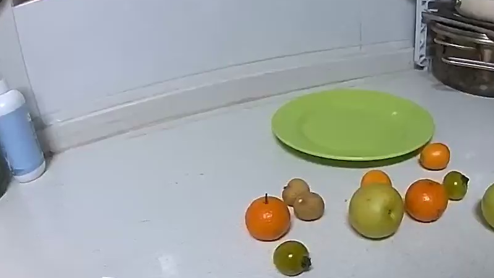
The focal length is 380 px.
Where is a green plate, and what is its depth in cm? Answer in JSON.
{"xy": [353, 127], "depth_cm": 52.2}
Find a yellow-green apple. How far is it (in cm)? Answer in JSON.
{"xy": [376, 210], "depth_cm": 31.5}
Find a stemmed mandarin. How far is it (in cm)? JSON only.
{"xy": [268, 217], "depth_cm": 33.1}
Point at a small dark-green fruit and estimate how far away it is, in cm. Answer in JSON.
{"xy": [292, 257], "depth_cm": 29.8}
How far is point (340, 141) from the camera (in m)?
0.489
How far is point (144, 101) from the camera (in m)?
0.571
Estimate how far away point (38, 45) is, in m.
0.467
